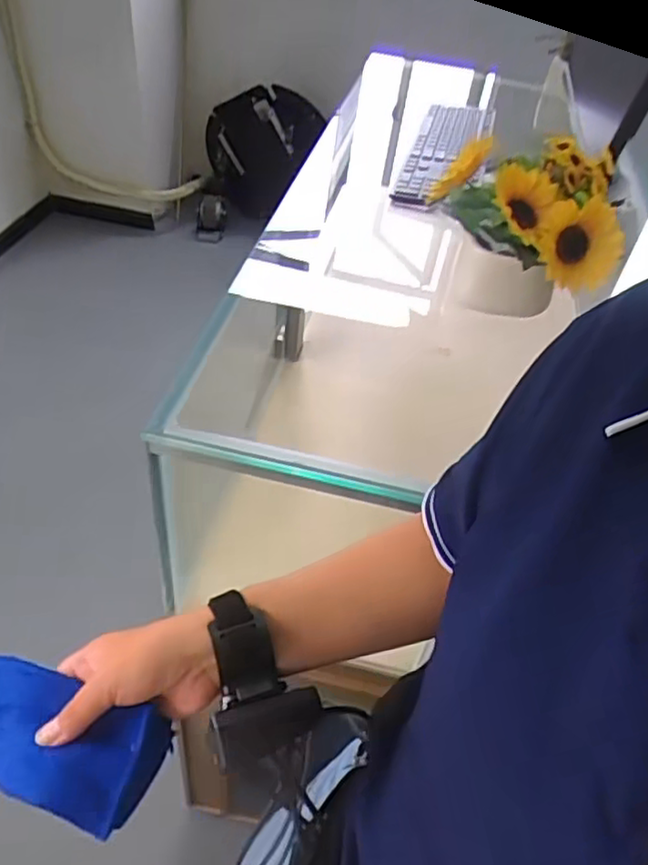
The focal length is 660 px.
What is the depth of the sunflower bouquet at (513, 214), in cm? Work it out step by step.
Edge pixels: (428, 205), (613, 205)
Physical span ≈ 19.2 cm
Apparent span = 613 − 428 = 185 px
Distance = focal length × physical span / apparent span = 660 × 19.2 / 185 = 68.5 cm
